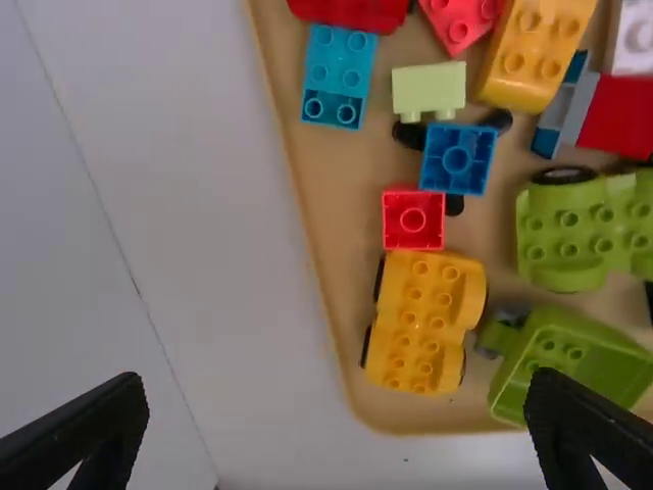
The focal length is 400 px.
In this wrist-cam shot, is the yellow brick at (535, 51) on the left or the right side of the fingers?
right
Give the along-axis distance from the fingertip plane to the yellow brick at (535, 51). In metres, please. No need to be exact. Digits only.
0.12
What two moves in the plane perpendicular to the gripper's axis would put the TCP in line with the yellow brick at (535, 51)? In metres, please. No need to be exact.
right 0.09, up 0.07
